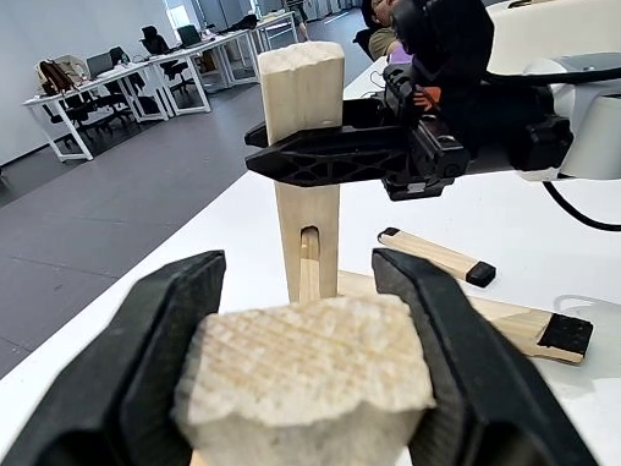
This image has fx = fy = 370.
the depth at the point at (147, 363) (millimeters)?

58 millimeters

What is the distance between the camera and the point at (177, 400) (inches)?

2.5 inches

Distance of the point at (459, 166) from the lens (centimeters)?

16.9 centimeters

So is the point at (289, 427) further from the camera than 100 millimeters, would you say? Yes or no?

no

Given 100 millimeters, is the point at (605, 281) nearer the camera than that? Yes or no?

no

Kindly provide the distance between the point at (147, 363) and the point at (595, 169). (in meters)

0.243 meters

